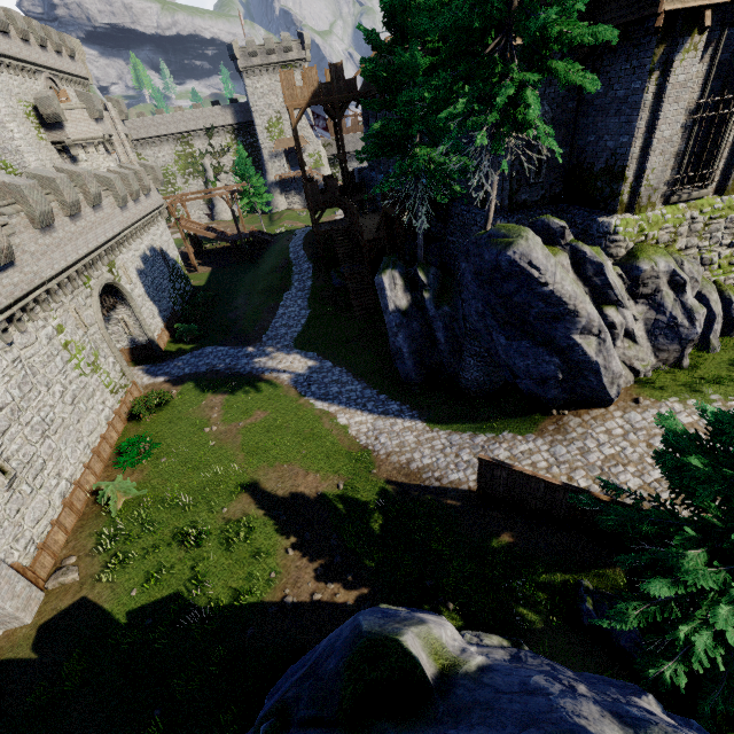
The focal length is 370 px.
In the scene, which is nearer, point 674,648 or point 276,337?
point 674,648

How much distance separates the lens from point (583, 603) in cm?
998

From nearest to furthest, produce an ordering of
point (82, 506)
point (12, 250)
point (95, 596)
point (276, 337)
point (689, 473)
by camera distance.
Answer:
point (689, 473) → point (95, 596) → point (12, 250) → point (82, 506) → point (276, 337)

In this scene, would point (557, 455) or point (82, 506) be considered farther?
point (82, 506)

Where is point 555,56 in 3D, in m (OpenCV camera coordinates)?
(6.83, -11.23, 13.28)

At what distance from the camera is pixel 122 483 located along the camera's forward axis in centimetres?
1582

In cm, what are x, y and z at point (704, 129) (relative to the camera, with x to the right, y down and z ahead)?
(1393, -981, 1513)

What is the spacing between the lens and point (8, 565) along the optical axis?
39.4 feet

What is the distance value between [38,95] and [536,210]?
135 ft

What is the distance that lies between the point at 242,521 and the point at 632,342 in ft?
53.8

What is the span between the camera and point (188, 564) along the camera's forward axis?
13227mm

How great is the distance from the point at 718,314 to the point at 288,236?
1448 inches

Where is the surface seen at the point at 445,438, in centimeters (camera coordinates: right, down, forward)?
(340, 310, 1587)

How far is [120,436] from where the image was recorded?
65.6 ft

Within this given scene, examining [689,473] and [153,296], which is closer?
[689,473]

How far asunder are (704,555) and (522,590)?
19.0 feet

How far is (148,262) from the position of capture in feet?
96.6

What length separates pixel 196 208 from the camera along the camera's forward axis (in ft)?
213

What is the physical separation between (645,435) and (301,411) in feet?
49.1

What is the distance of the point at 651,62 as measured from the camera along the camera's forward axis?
11328 millimetres

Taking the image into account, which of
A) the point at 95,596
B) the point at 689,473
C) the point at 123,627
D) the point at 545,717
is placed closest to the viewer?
the point at 545,717

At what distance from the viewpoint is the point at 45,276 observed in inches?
657

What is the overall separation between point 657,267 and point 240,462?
18.7 meters
